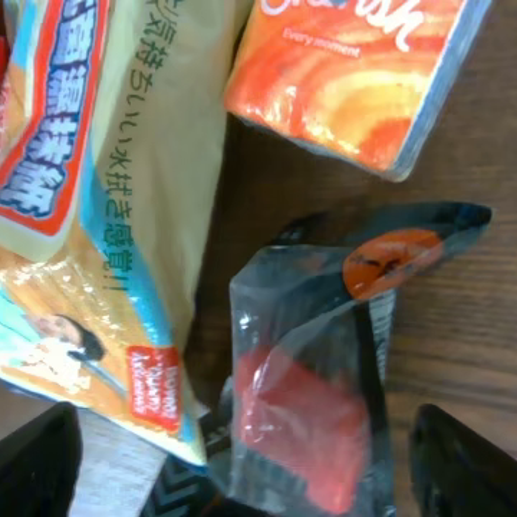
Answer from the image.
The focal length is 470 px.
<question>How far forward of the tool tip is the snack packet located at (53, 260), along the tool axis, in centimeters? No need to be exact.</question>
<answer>It's 4 cm.</answer>
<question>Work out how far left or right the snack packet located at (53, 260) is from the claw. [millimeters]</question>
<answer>52 mm to the left, roughly.</answer>
